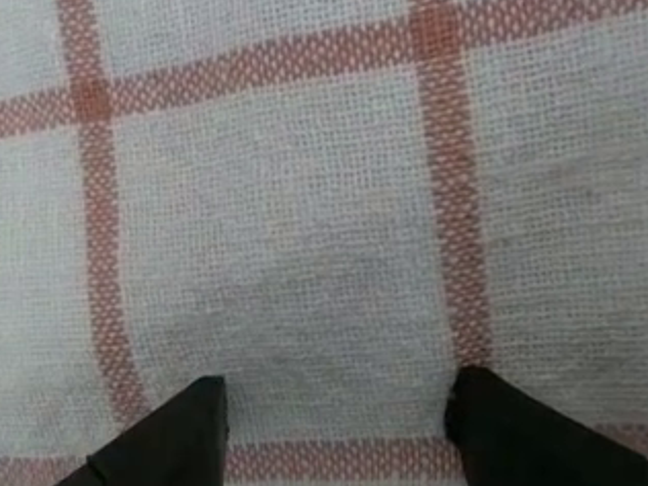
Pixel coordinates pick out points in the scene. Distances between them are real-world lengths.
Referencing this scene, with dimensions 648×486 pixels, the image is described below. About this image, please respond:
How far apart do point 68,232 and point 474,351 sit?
0.233 ft

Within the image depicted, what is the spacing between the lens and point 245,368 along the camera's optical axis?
0.360ft

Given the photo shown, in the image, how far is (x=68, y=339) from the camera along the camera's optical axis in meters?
0.112

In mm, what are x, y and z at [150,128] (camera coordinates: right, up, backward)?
(-29, 19, -110)

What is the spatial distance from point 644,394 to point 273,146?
6.9 cm

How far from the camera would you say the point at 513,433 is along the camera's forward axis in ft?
0.279

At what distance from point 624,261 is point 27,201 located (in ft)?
0.322

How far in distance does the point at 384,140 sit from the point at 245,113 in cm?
2.3

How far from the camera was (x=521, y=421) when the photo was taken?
87 millimetres

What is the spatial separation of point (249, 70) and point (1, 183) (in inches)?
1.92

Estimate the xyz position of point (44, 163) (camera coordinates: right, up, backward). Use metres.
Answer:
(-0.049, 0.014, -0.113)

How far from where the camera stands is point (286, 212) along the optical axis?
0.349 ft

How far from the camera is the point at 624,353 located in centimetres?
10.2

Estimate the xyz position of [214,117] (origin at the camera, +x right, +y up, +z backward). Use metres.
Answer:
(-0.018, 0.020, -0.109)

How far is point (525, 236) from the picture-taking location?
0.103 m

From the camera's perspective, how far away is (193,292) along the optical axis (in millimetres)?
109

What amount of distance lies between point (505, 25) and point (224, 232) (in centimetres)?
5.3

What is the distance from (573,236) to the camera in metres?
0.102
